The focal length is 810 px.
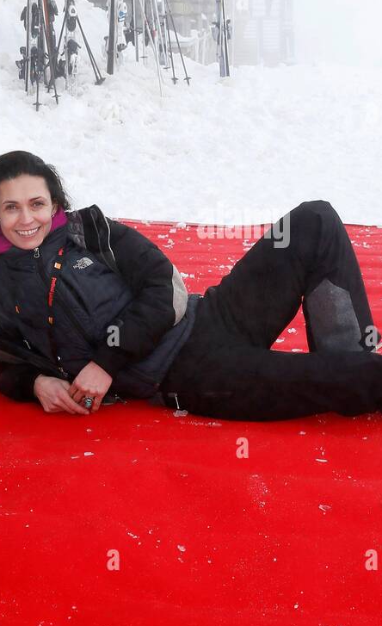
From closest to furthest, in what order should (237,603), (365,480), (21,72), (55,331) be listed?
(237,603) → (365,480) → (55,331) → (21,72)

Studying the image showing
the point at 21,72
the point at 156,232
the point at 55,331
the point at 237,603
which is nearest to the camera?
the point at 237,603

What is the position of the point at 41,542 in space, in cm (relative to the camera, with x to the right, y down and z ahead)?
(-27, 41, 152)

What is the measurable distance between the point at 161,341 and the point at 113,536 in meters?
0.63

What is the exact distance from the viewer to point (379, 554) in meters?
1.48

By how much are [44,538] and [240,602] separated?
387mm

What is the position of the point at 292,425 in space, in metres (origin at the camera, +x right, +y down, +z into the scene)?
(0.25, 0.28, 2.04)

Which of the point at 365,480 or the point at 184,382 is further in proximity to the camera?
the point at 184,382

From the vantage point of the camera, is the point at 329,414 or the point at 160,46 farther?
the point at 160,46

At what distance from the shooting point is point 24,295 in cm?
201

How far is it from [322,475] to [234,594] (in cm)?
45

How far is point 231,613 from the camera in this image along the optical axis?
52.7 inches

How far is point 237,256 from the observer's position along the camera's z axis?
3.94 meters

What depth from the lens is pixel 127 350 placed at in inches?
78.3

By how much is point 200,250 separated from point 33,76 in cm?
445

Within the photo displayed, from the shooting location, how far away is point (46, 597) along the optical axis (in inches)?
54.6

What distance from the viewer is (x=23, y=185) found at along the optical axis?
195 cm

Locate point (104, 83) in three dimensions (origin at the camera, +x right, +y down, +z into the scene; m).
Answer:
(-0.88, -2.34, 8.23)

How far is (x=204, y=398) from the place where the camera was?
2.06 meters

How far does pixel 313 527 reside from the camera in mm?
1573

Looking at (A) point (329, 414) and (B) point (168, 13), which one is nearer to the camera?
(A) point (329, 414)

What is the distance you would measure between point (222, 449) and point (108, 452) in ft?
0.84

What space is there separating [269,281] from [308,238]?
0.15 m
